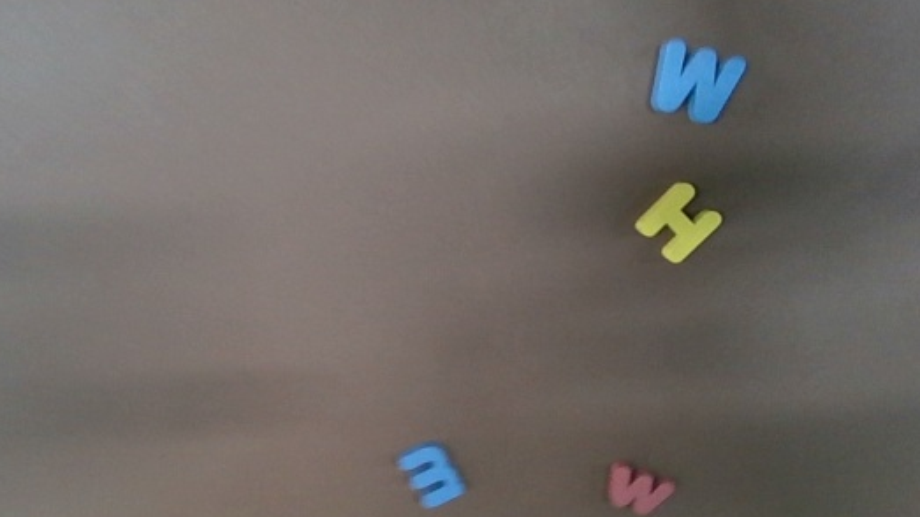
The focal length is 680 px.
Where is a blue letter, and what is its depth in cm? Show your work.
Location: (679, 78)
Edge pixels: (657, 71), (731, 93)
Size in pixels = √((731 - 657)² + (93 - 71)²) = 77 px
Physical size ≈ 3.7 cm
Depth = focal length · physical size / size in pixels = 680 · 3.7 / 77 = 32.7 cm
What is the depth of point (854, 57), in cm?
32.0
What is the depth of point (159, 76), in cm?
32.7
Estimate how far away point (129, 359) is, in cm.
37.1
